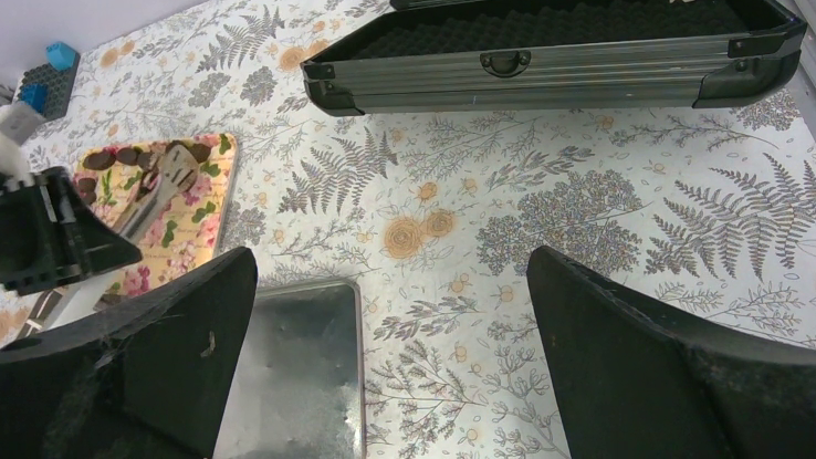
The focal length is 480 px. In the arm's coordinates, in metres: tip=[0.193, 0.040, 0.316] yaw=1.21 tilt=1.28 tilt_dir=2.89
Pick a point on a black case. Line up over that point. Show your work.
Black case: at (566, 65)
Going straight down, the gripper lands at: (521, 345)
Error right in the image ≈ 0.068 m
Error up in the image ≈ 0.158 m
Image right, in the arm's axes = (cos(yaw), sin(yaw)) = (cos(1.21), sin(1.21)) = (0.353, 0.936)
Image up, in the arm's axes = (-sin(yaw), cos(yaw)) = (-0.936, 0.353)
Move = error right × image right + error up × image up = 0.068 × (0.353, 0.936) + 0.158 × (-0.936, 0.353) = (-0.124, 0.119) m
Target = tip + move = (0.193, 0.040) + (-0.124, 0.119) = (0.069, 0.159) m
Distance to move = √((-0.124)² + 0.119²) = 0.172 m
Already lined up (within 0.02 m)? 0.172 ≥ 0.02, so no
